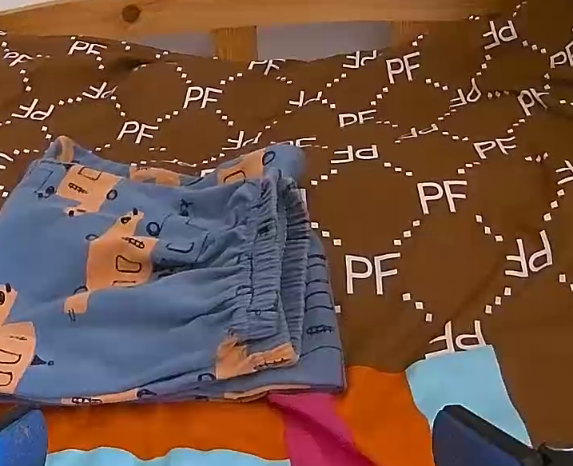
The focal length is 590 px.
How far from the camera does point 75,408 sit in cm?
28.7

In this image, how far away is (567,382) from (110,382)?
0.749 feet

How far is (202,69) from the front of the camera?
58.0cm

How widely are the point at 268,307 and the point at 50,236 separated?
0.152m

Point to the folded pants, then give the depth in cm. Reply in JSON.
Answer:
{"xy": [137, 288], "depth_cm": 31.5}

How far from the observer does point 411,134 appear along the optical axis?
18.31 inches

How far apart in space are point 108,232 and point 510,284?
0.242 metres

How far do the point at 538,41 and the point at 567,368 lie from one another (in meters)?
0.319

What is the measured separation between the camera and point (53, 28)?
0.603m

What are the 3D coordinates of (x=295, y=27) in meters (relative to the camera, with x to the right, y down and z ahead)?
(0.011, -0.217, 0.606)

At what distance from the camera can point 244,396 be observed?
28.6 centimetres

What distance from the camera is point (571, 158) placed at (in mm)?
367

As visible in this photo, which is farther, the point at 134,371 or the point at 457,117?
the point at 457,117

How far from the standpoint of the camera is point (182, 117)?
54.3 centimetres

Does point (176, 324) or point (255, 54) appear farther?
point (255, 54)

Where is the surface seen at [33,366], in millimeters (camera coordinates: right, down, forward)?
(-135, 71, 296)

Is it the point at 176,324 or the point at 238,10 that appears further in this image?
the point at 238,10

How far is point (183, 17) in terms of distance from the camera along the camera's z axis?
0.602 m
